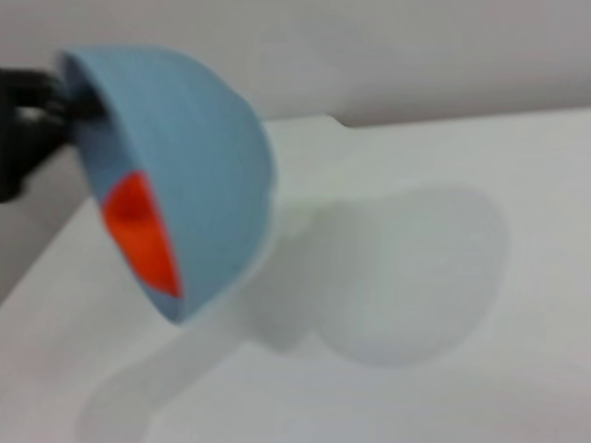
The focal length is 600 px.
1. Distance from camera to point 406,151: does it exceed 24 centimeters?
Yes
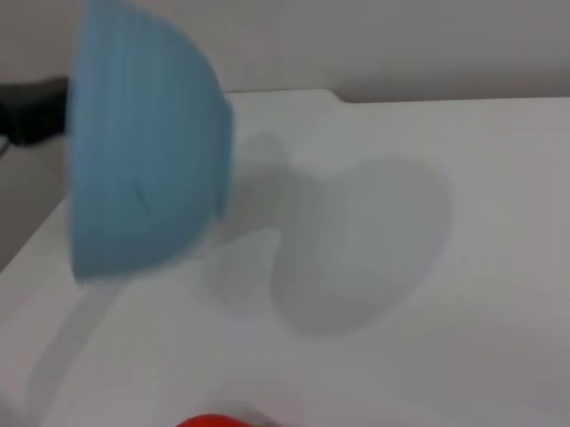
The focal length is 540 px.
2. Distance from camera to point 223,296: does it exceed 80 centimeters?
No
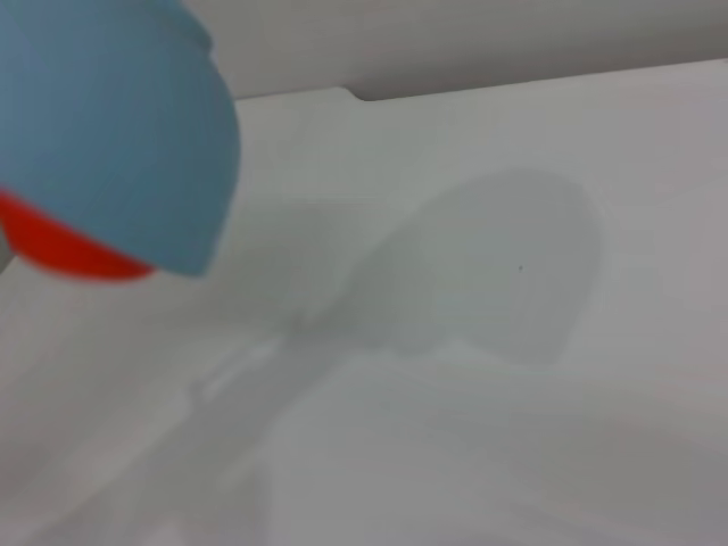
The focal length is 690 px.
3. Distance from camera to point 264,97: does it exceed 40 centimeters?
Yes
